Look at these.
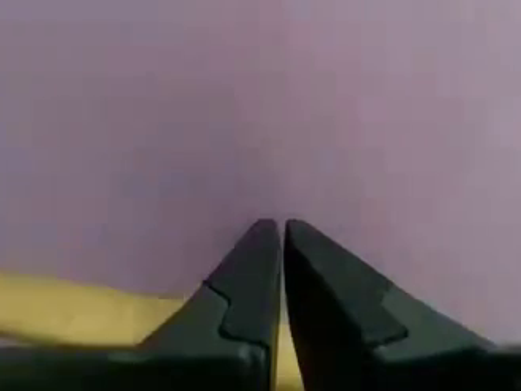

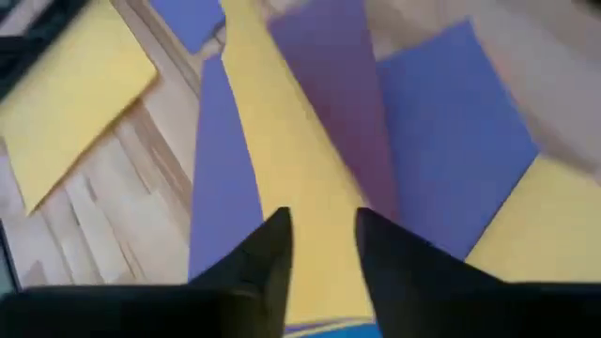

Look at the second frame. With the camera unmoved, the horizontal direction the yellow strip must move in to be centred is left.
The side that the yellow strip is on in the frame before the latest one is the left.
